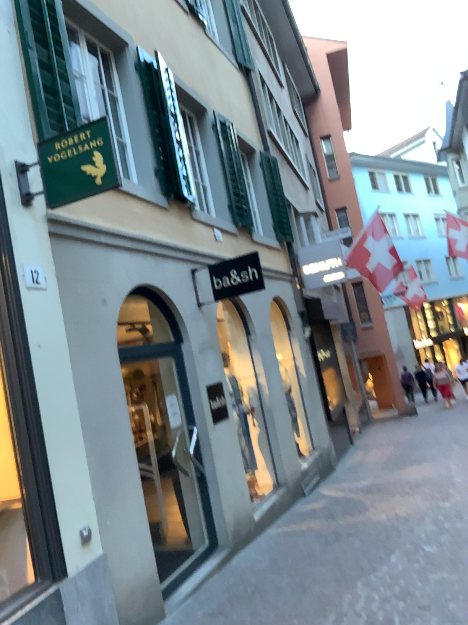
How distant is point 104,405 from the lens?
3834 mm

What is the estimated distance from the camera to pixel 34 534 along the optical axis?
10.0 feet

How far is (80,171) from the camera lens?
11.0 ft

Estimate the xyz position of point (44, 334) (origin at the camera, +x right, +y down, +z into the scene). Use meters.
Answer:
(-1.21, 0.18, 3.36)

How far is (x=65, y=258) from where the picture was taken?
149 inches

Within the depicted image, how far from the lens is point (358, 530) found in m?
4.95

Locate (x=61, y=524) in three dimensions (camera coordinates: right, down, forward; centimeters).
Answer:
(-103, 131, 314)

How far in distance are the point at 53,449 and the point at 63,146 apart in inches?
75.6

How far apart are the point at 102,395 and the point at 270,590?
1949 mm

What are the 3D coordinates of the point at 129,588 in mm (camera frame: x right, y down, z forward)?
(-716, 1949, 3631)

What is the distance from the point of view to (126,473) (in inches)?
154

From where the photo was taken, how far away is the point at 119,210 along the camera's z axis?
4.75m

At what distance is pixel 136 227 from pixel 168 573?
298 centimetres

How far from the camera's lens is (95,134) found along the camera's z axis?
3389 millimetres

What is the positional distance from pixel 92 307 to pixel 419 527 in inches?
136

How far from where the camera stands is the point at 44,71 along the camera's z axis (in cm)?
398

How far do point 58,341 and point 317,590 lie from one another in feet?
8.43
